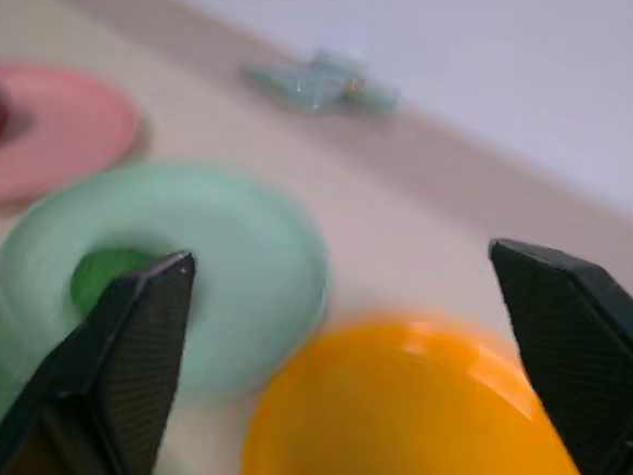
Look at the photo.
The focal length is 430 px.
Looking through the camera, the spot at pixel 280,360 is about 24 cm away.
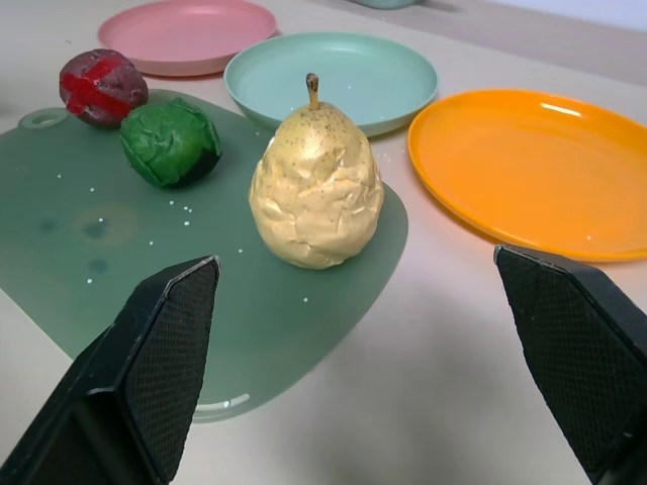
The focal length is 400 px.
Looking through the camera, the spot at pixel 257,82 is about 39 cm away.
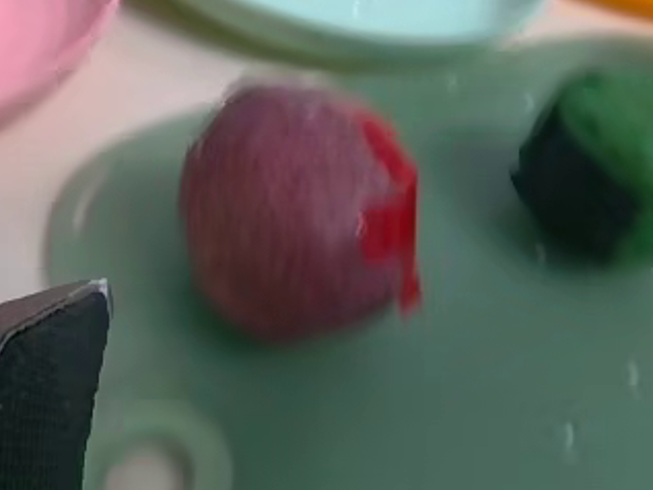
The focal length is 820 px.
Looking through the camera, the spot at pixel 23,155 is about 22 cm away.
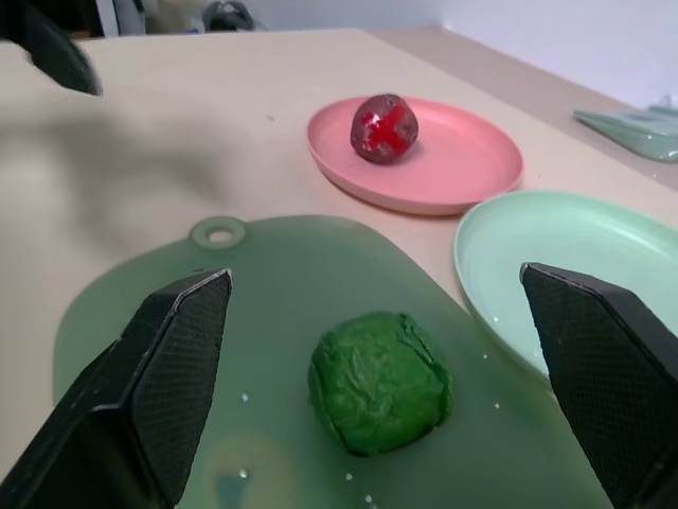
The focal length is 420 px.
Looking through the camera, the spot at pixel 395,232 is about 31 cm away.
